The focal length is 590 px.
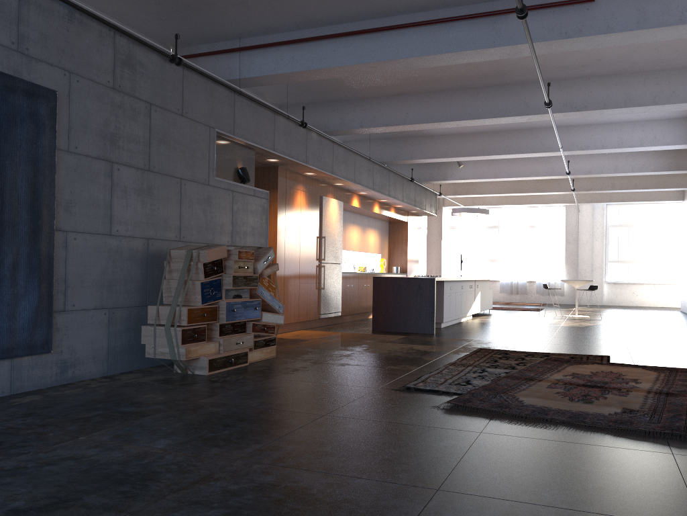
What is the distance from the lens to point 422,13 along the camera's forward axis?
6.71 m

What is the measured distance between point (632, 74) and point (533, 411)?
629cm

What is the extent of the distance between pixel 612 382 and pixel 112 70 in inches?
219

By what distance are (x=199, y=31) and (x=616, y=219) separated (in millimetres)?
18606

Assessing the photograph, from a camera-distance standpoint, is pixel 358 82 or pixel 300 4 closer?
pixel 300 4

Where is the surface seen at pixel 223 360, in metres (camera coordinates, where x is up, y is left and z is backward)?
(-0.90, 1.47, -6.01)

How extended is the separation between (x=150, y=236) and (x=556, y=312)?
43.4ft

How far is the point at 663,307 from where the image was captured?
2116 centimetres

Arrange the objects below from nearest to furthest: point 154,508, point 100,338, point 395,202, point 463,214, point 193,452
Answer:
point 154,508, point 193,452, point 100,338, point 395,202, point 463,214

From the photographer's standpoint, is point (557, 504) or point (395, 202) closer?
point (557, 504)

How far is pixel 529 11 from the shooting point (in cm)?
629

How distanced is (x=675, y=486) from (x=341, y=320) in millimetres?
9484

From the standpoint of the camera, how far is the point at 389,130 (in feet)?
33.4

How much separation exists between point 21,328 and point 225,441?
2347mm

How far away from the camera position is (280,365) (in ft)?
21.0

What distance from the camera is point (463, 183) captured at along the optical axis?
18.2 meters

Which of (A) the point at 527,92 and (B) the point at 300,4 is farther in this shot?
(A) the point at 527,92

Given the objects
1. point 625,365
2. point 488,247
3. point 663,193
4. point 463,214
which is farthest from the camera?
point 488,247

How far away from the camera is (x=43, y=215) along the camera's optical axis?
4906 millimetres

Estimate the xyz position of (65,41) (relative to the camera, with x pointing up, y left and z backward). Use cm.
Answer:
(199, 263, -514)

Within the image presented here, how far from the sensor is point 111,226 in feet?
18.6

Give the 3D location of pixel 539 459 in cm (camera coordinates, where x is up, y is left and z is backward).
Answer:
(-103, -94, -327)

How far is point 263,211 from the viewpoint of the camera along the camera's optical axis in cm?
822
